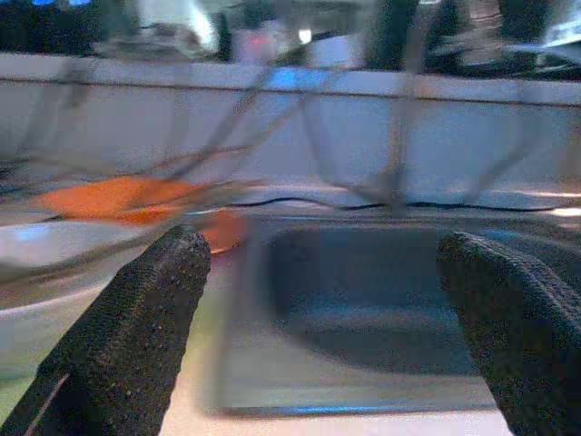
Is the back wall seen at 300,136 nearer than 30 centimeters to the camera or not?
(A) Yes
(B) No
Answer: B
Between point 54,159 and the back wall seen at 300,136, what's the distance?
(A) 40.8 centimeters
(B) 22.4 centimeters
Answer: A
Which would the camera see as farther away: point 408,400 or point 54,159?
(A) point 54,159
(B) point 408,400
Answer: A
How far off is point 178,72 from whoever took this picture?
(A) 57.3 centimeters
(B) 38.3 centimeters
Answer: A
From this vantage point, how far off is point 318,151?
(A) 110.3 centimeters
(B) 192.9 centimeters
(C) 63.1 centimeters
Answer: C
